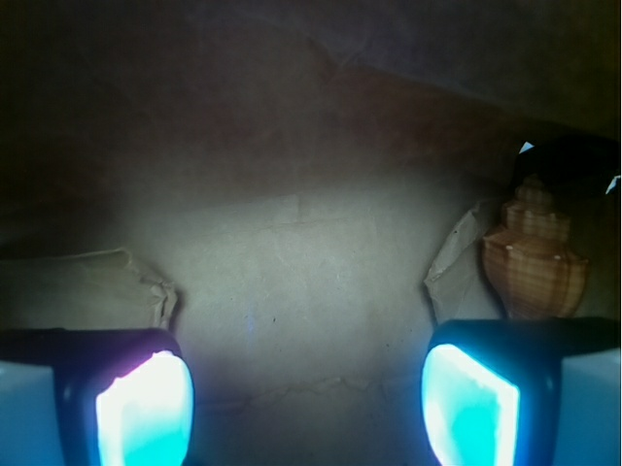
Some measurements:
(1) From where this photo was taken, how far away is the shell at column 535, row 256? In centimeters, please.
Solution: 10.4 centimeters
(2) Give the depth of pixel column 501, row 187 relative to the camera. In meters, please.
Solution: 0.126 meters
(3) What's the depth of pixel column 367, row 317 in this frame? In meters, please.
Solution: 0.122 meters
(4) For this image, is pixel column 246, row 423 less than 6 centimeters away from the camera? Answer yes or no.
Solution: No
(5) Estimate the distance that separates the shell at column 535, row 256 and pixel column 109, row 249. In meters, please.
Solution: 0.153 meters
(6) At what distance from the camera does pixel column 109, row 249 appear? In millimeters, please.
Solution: 121 millimeters
